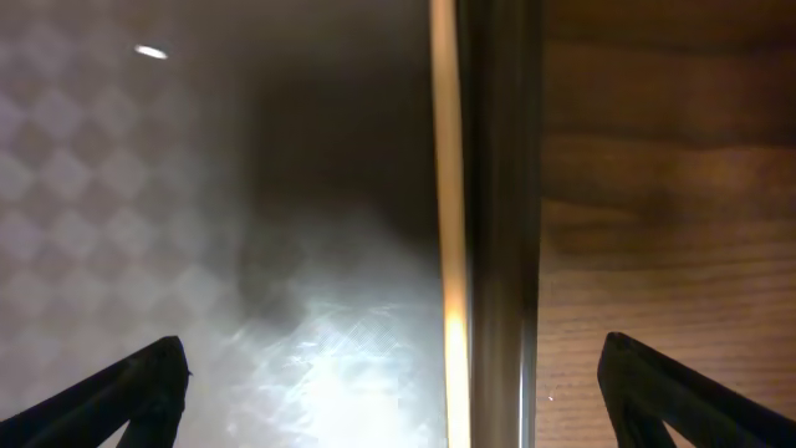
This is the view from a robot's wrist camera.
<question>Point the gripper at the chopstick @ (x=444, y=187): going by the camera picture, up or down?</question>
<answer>Up.</answer>
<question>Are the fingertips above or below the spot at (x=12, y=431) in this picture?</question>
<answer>Above.</answer>
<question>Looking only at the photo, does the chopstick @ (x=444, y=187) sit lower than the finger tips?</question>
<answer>No.</answer>
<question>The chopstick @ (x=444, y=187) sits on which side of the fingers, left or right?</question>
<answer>Right.</answer>
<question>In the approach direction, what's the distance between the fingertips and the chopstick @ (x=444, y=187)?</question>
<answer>4 centimetres.</answer>
